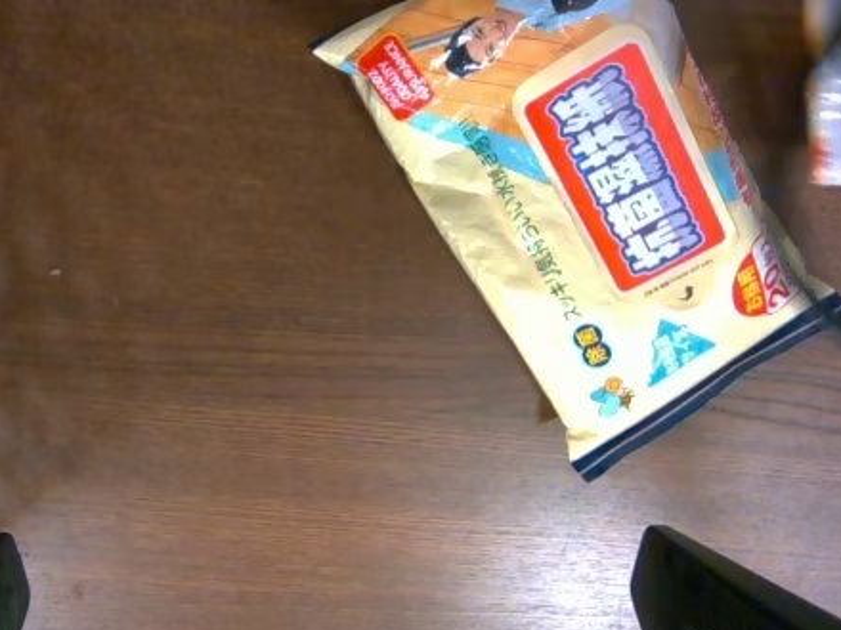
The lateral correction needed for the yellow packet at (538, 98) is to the right.
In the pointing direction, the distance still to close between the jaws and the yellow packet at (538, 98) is 0.178 m.
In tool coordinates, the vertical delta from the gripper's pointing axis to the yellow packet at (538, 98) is 0.054 m up.
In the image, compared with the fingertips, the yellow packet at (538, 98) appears higher.
